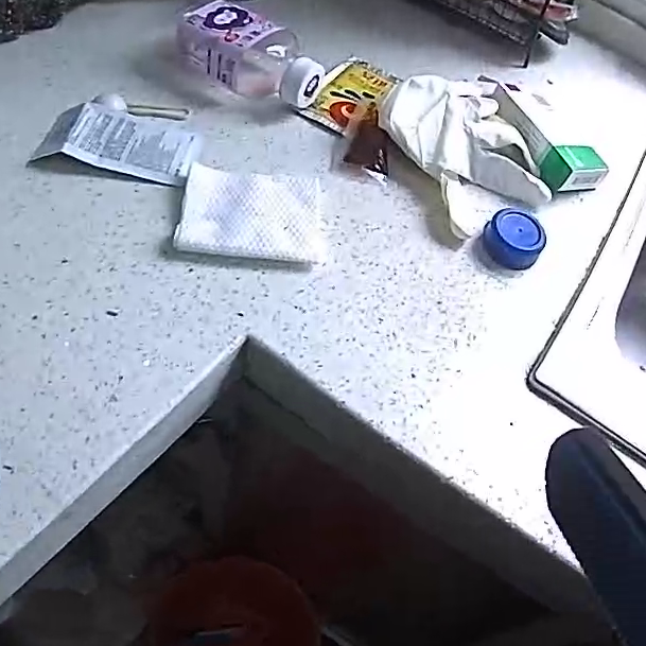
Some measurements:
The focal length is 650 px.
Could you work out the distance between the green box @ x=571, y=164 and the white napkin @ x=234, y=212 (inches)? A rough figure will do. Digits only.
10
Give the depth of the green box relative to the camera. (in inches) A rough figure will do. Digits only.
17
Whats the length of the white napkin @ x=234, y=212
(in inches) A rough figure will do. Digits only.
4
Along the viewing direction, how far away is the white napkin @ x=234, y=212 (inches)? A rough figure will do. Digits only.
16
